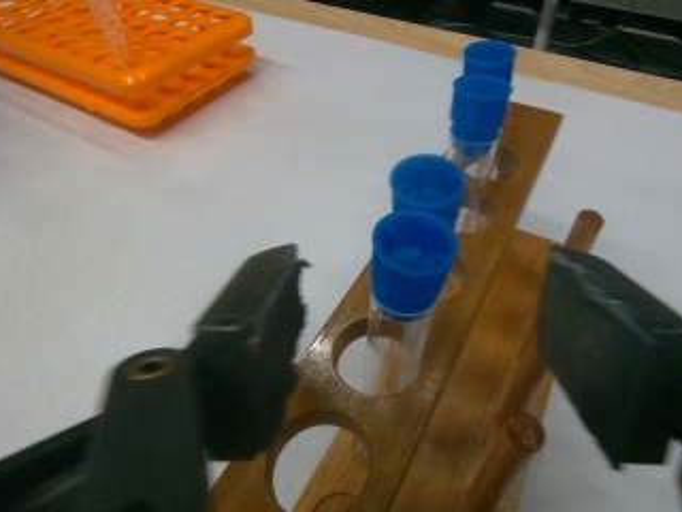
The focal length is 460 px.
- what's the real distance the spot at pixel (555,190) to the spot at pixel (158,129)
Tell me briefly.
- roughly 28.2cm
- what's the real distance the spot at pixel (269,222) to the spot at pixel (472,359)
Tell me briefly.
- roughly 14.3cm
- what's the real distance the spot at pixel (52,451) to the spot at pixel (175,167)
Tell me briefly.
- roughly 27.7cm
